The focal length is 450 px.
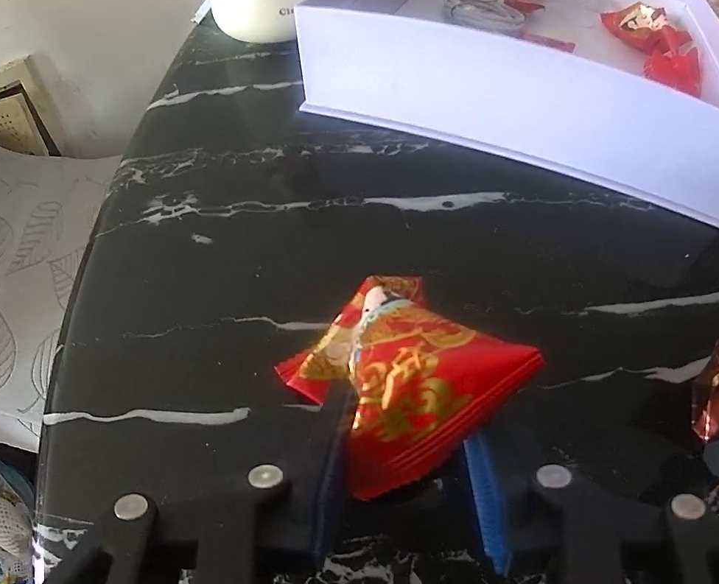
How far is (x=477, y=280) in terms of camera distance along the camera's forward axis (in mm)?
160

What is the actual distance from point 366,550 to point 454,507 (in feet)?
0.10

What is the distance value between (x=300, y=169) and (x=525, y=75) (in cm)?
10.4

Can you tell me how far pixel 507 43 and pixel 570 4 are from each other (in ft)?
0.64

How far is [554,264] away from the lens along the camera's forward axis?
0.530 feet

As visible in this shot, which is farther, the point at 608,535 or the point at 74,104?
the point at 74,104

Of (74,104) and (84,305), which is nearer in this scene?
(84,305)

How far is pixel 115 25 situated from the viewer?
20.89 inches

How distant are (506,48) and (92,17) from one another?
2.227 ft

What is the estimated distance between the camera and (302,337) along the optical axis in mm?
153

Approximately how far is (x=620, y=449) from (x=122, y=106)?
0.81 meters

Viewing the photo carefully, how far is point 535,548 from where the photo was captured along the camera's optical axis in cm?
6.4

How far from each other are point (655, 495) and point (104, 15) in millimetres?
794

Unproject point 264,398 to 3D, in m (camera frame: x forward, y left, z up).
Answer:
(0.143, 0.031, -0.034)

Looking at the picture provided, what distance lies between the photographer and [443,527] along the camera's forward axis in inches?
4.62

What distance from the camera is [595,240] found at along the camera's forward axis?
0.17 m

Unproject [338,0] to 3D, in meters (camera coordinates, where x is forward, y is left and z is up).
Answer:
(0.199, 0.015, 0.150)

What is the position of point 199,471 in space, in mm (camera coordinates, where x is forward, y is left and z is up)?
(131, 52, -57)

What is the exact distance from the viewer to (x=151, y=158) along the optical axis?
0.21 meters

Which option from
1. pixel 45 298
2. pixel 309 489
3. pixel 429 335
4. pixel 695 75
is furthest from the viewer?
pixel 45 298

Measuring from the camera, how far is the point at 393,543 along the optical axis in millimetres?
116

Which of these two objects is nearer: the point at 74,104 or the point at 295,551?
the point at 295,551

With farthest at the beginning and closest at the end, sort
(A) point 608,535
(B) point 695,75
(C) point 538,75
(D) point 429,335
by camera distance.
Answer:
(B) point 695,75
(C) point 538,75
(D) point 429,335
(A) point 608,535
